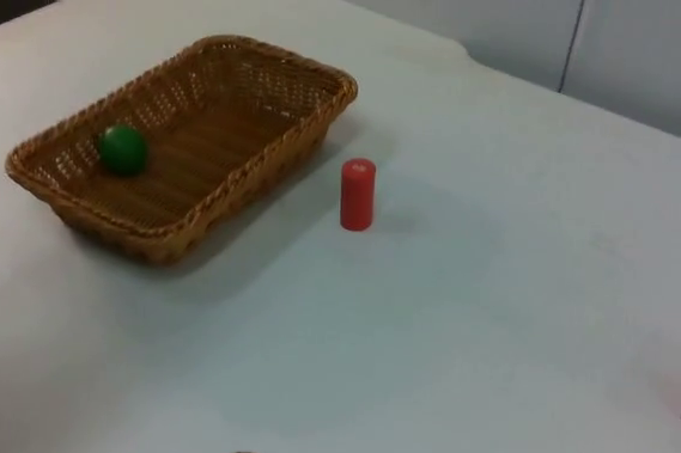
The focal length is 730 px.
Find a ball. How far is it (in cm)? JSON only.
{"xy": [121, 148], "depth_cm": 67.5}
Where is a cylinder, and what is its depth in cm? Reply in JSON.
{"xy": [357, 195], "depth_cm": 62.4}
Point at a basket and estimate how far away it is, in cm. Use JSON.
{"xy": [216, 203], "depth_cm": 59.4}
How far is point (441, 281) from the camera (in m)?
0.606
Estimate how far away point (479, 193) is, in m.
0.689
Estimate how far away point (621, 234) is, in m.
0.643
